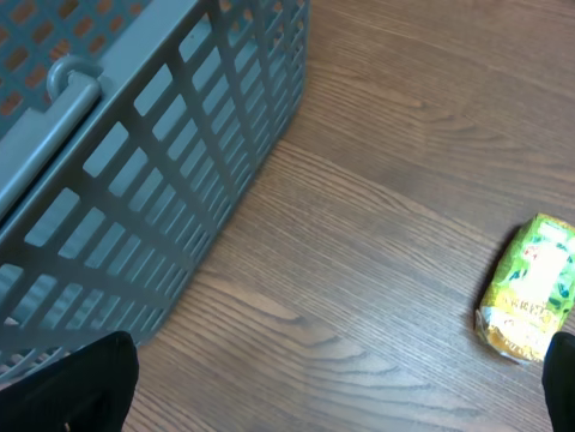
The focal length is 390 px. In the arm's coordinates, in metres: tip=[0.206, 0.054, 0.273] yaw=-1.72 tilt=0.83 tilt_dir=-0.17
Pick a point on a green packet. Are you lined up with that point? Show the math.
Green packet: at (530, 298)
Going straight down, the gripper lands at: (322, 366)
Offset right in the picture ≈ 0.185 m
Offset up in the picture ≈ 0.057 m
Picture right, in the arm's axes = (cos(yaw), sin(yaw)) = (cos(-1.72), sin(-1.72)) = (-0.149, -0.989)
Picture up, in the arm's axes = (-sin(yaw), cos(yaw)) = (0.989, -0.149)
Move = offset right × picture right + offset up × picture up = 0.185 × (-0.149, -0.989) + 0.057 × (0.989, -0.149) = (0.029, -0.191) m
Goal = tip + move = (0.206, 0.054) + (0.029, -0.191) = (0.235, -0.137) m
Length of the move = √(0.029² + (-0.191)²) = 0.193 m
Lined up (within 0.02 m)? 0.193 ≥ 0.02, so no
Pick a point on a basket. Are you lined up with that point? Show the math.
Basket: at (94, 204)
Going straight down, the gripper lands at: (322, 366)
Offset right in the picture ≈ -0.109 m
Offset up in the picture ≈ 0.067 m
Picture right, in the arm's axes = (cos(yaw), sin(yaw)) = (cos(-1.72), sin(-1.72)) = (-0.149, -0.989)
Picture up, in the arm's axes = (-sin(yaw), cos(yaw)) = (0.989, -0.149)
Move = offset right × picture right + offset up × picture up = -0.109 × (-0.149, -0.989) + 0.067 × (0.989, -0.149) = (0.083, 0.098) m
Goal = tip + move = (0.206, 0.054) + (0.083, 0.098) = (0.289, 0.152) m
Length of the move = √(0.083² + 0.098²) = 0.128 m
Lined up (within 0.02 m)? 0.128 ≥ 0.02, so no
